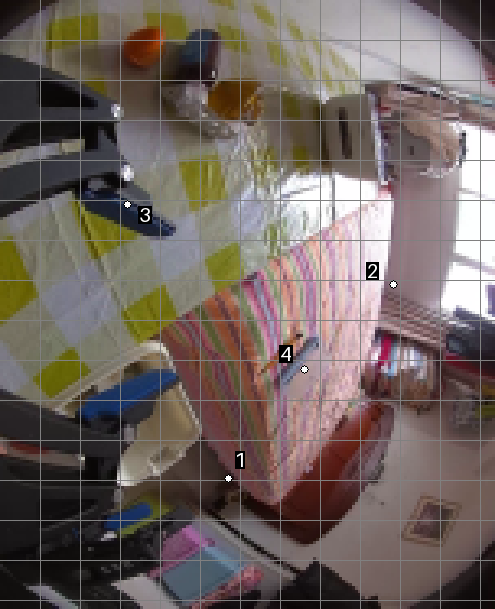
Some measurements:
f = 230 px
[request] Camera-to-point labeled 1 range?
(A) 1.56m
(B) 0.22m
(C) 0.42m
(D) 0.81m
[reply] A
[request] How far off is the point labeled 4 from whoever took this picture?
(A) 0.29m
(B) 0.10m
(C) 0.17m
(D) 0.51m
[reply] D
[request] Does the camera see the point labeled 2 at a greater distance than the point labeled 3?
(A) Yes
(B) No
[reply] A
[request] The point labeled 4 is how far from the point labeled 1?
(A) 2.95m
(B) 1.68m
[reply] B
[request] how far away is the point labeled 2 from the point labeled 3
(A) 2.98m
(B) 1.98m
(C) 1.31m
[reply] A
